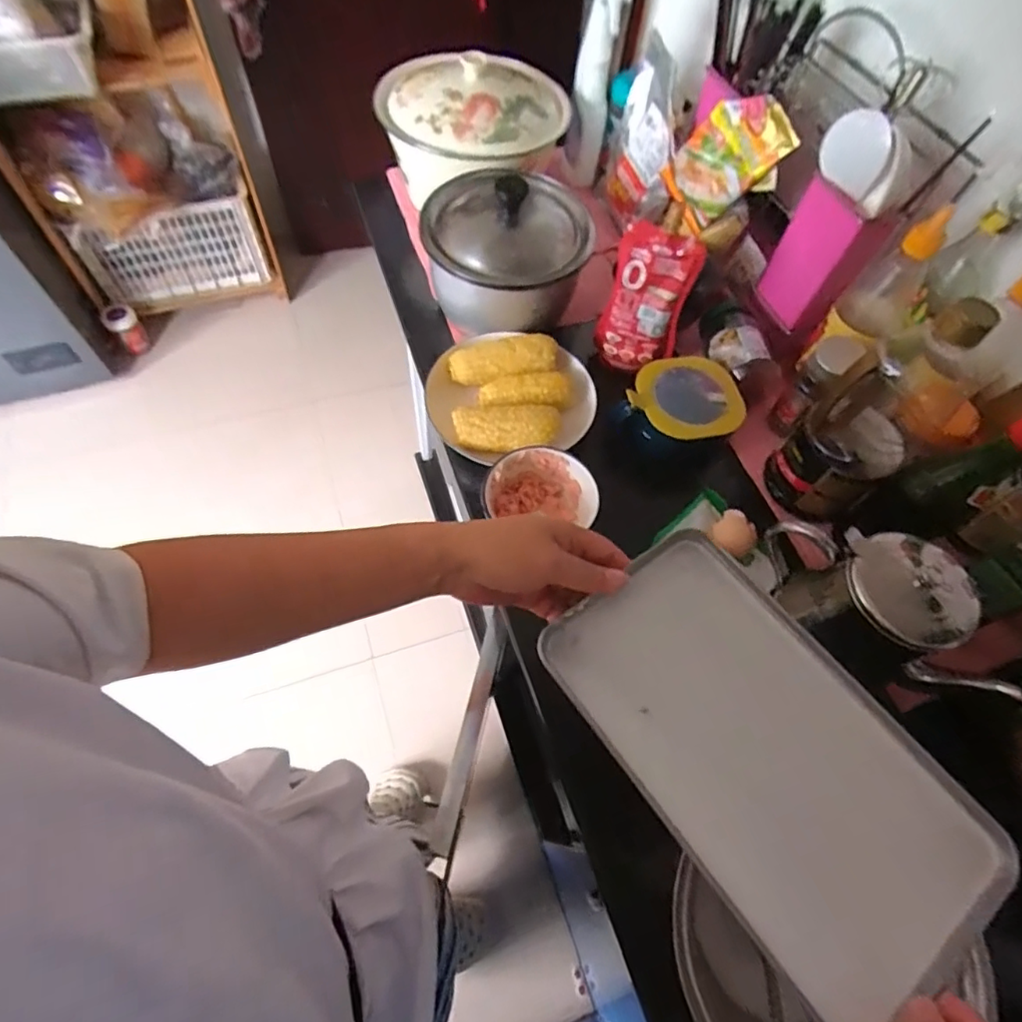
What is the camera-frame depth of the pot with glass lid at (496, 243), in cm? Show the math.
Edges: (420, 237), (595, 237)
Physical size across the line of sight ≈ 22.1 cm
Apparent size = 595 - 420 = 175 px
Focal length ≈ 560 px
Distance = focal length × physical size / apparent size = 560 × 22.1 / 175 = 70.7 cm
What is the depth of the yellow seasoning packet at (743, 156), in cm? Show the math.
Edges: (672, 196), (785, 111)
Physical size across the line of sight ≈ 17.2 cm
Apparent size = √((785 - 672)² + (196 - 111)²) = 141 px
Distance = focal length × physical size / apparent size = 560 × 17.2 / 141 = 68.3 cm
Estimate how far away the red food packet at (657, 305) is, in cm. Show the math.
Edges: (668, 231), (619, 370)
Physical size across the line of sight ≈ 17.4 cm
Apparent size = √((668 - 619)² + (370 - 231)²) = 147 px
Distance = focal length × physical size / apparent size = 560 × 17.4 / 147 = 66.3 cm
